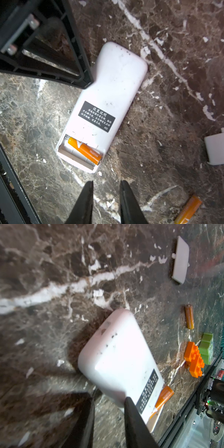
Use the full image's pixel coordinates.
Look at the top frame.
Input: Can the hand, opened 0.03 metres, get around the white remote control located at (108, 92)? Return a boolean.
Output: False
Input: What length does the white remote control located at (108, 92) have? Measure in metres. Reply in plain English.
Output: The real-world length of the white remote control located at (108, 92) comes to approximately 0.134 metres.
